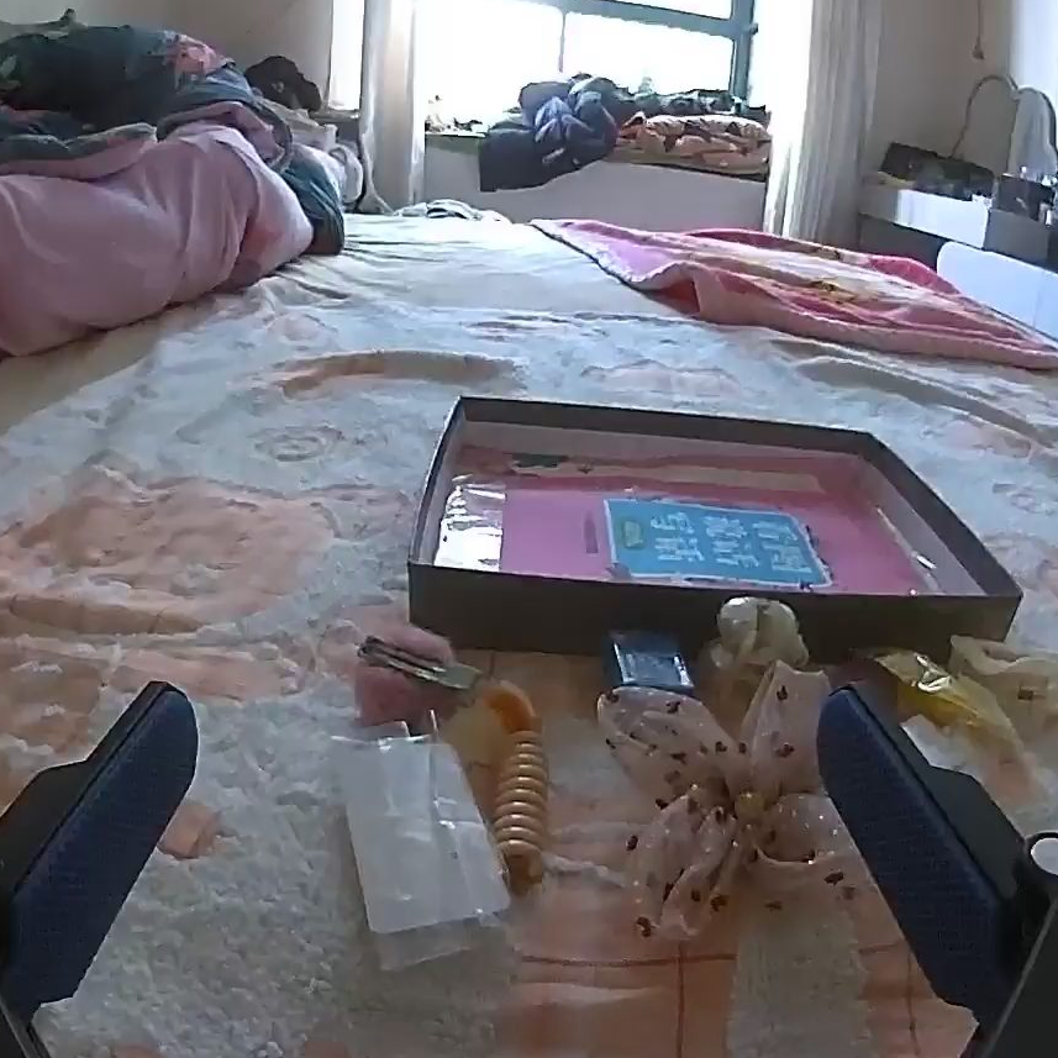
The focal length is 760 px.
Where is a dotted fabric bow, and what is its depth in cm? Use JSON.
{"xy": [719, 804], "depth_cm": 21.3}
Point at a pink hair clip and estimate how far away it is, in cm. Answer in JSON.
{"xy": [405, 669], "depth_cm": 26.6}
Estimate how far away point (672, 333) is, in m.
0.84
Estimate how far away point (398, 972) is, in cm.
17.6
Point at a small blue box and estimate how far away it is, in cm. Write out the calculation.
Position in the image: (646, 659)
Edge pixels: (602, 658), (688, 665)
Apparent size = √((688 - 602)² + (665 - 658)²) = 86 px
Physical size ≈ 3.4 cm
Distance = focal length · physical size / apparent size = 760 · 3.4 / 86 = 30.0 cm
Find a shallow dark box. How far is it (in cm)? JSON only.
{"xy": [699, 620], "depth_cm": 31.1}
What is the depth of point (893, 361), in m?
0.85
